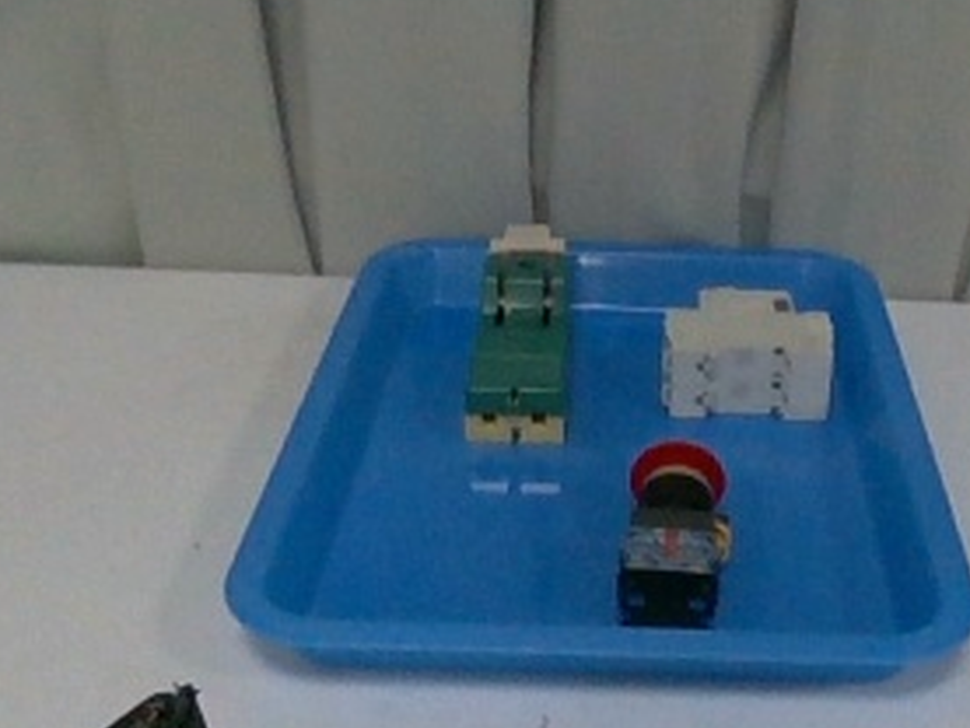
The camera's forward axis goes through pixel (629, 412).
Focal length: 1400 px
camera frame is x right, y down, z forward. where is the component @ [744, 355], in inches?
(2.0, -1.0, 24.6)

